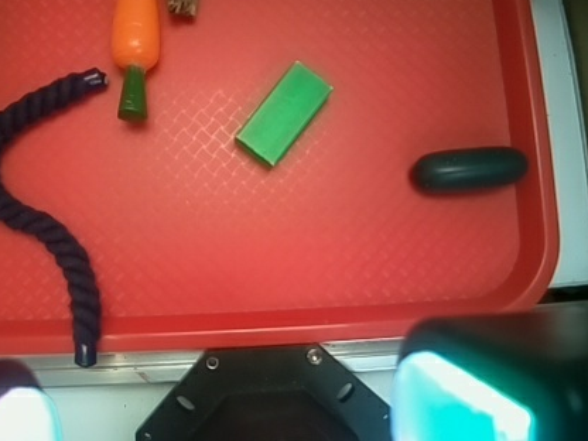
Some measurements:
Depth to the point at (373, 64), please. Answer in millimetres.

315 mm

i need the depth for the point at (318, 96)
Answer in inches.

11.6 in

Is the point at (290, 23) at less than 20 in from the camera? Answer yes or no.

yes

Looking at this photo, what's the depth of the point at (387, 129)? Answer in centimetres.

31.2 cm

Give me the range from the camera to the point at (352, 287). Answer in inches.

11.8 in

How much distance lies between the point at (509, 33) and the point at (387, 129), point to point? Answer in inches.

4.3 in

